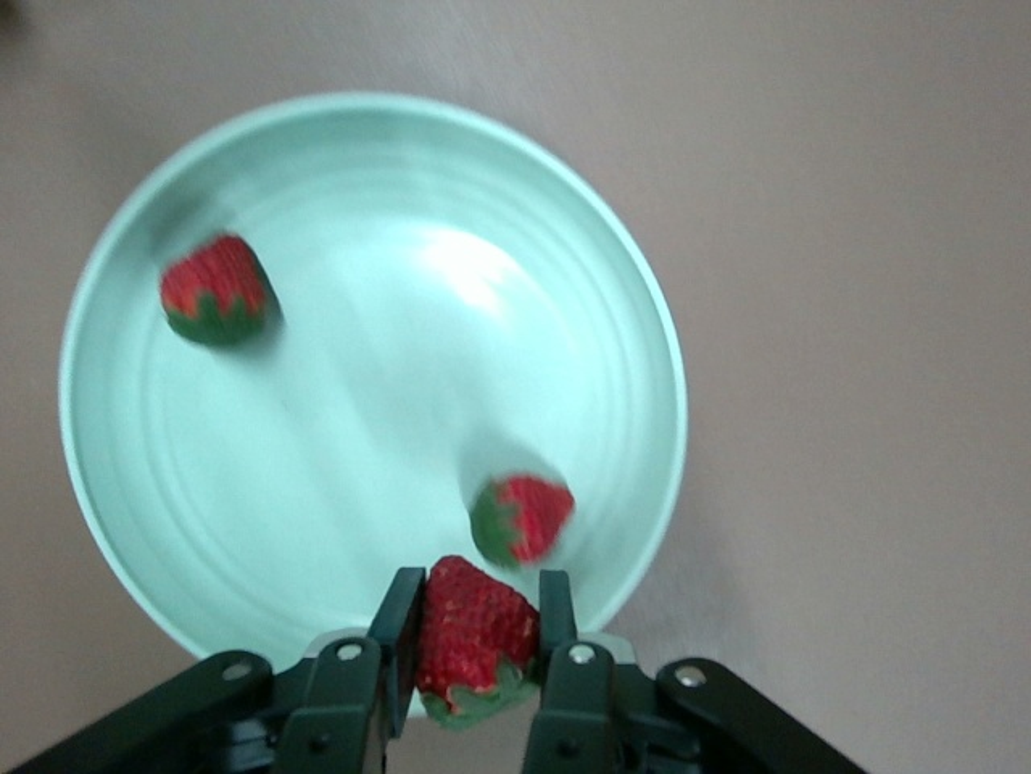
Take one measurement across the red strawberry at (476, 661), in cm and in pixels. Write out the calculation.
True size ≈ 3.2 cm
Edge pixels: (473, 722), (482, 571)
Apparent size = √((482 - 473)² + (722 - 571)²) = 151 px
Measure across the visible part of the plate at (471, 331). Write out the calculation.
True size ≈ 19.7 cm
Edge pixels: (60, 410), (676, 335)
Apparent size = √((676 - 60)² + (410 - 335)²) = 621 px
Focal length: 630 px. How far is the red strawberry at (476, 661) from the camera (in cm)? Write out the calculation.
Depth = focal length · true size / apparent size = 630 · 3.2 / 151 = 13.4 cm
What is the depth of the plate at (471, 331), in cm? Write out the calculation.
Depth = focal length · true size / apparent size = 630 · 19.7 / 621 = 20.0 cm
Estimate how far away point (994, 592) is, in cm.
23.6
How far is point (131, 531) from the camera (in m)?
0.21
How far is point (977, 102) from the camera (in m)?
0.21
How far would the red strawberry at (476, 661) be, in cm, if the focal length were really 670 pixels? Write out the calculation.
Depth = focal length · true size / apparent size = 670 · 3.2 / 151 = 14.2 cm
